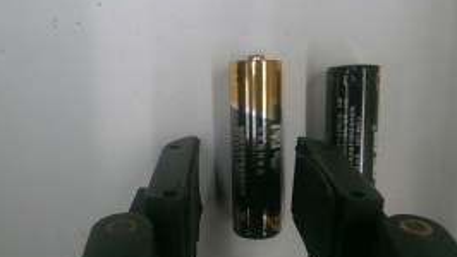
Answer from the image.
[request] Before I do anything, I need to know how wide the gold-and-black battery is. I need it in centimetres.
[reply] 1.2 cm
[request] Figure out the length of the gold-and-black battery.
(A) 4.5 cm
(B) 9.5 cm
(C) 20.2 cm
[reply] A
